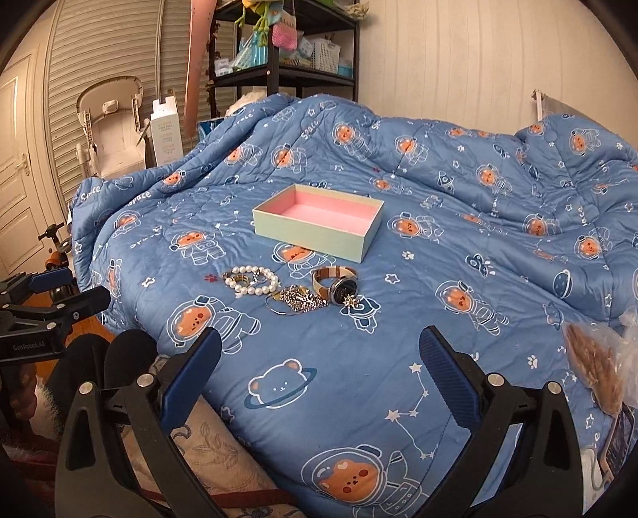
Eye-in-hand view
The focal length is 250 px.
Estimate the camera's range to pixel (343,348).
23.7 centimetres or so.
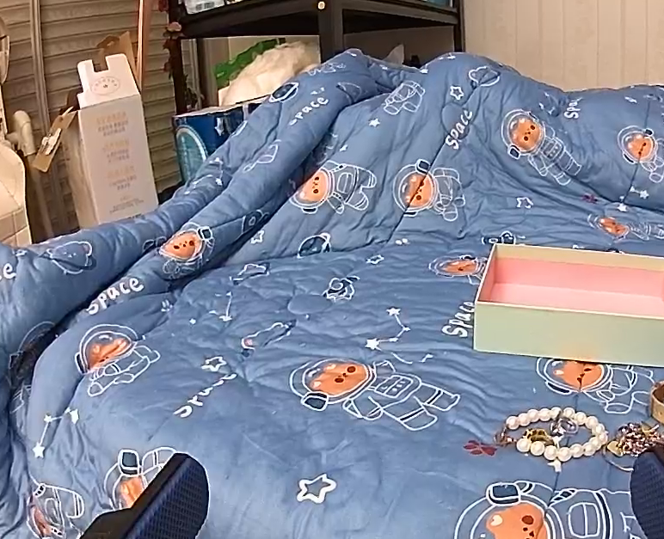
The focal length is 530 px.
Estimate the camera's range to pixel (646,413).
33.2 centimetres or so.
